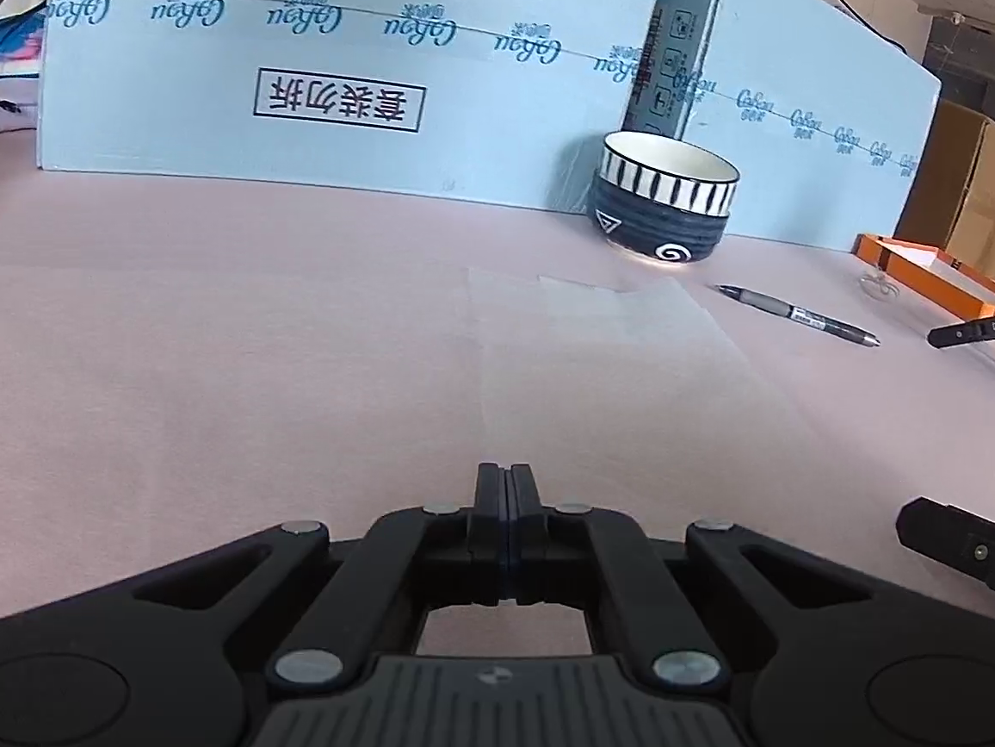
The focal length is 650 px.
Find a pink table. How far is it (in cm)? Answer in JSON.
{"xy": [108, 420], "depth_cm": 19.2}
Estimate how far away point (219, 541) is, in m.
0.163
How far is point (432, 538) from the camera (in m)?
0.100
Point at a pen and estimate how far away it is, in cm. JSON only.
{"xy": [796, 315], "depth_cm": 44.4}
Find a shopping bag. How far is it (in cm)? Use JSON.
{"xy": [607, 334], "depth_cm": 34.6}
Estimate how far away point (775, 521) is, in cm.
22.8
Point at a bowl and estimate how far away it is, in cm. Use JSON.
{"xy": [667, 205], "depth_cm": 44.7}
